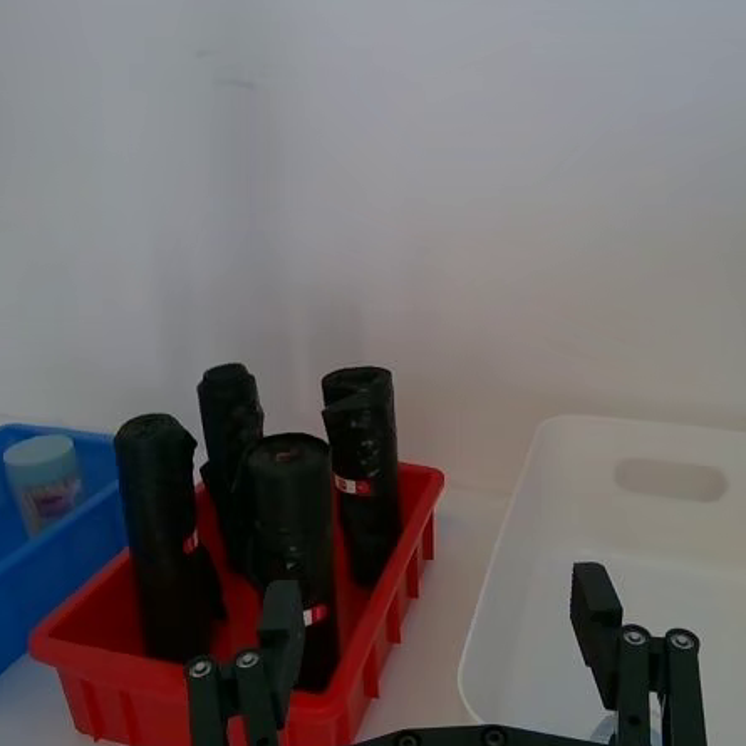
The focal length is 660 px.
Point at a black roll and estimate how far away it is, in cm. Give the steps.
Location: (287, 465)
Opposite edges: (253, 567), (332, 560)
Apparent size = √((332 - 253)² + (567 - 560)²) = 79 px
Real size ≈ 4.1 cm
Depth = focal length × real size / apparent size = 660 × 4.1 / 79 = 34.3 cm
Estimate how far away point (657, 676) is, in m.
0.14
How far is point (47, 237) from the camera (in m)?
0.65
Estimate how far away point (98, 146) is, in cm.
59.5
